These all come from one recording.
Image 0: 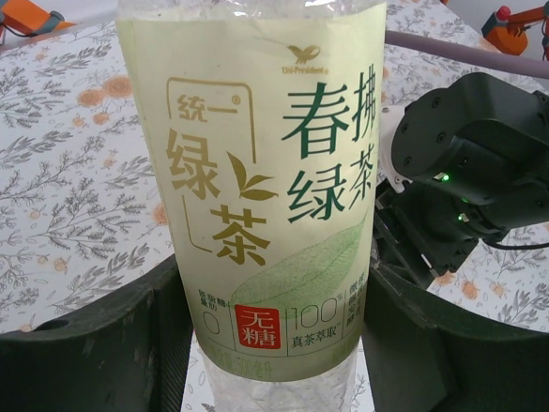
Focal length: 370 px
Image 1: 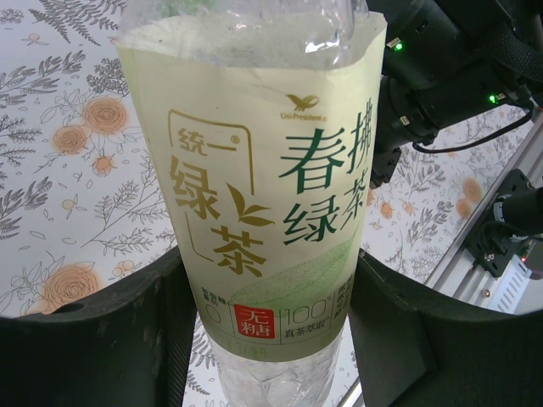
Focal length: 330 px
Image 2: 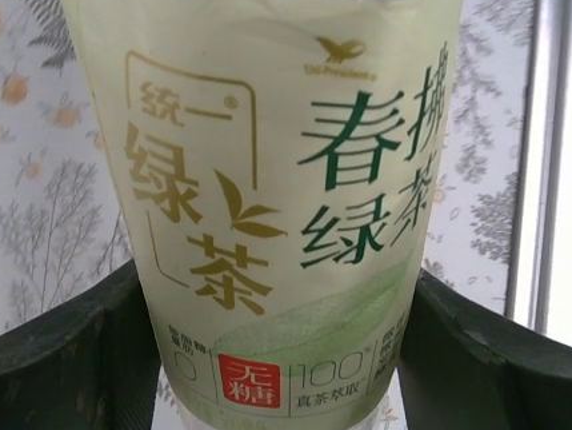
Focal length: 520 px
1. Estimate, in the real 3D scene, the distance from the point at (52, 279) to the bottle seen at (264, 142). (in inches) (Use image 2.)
~12.3 inches
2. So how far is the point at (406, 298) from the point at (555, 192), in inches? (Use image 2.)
~9.8 inches
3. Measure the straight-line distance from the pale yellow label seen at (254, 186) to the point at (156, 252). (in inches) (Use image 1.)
~10.4 inches
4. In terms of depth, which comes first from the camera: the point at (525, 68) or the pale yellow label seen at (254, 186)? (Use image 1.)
the pale yellow label seen at (254, 186)
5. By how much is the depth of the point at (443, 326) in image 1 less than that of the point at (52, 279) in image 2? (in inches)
10.8 inches
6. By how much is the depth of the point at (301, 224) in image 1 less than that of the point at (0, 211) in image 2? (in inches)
10.2 inches
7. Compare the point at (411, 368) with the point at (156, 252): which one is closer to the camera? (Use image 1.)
the point at (411, 368)
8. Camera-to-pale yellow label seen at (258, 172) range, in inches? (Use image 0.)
~2.9 inches
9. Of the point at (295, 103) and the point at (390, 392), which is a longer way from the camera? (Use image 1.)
the point at (390, 392)
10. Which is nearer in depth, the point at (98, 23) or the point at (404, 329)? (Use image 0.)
the point at (404, 329)
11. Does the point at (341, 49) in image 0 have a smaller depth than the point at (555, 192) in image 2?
yes
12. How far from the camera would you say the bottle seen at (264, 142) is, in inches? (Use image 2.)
~2.6 inches
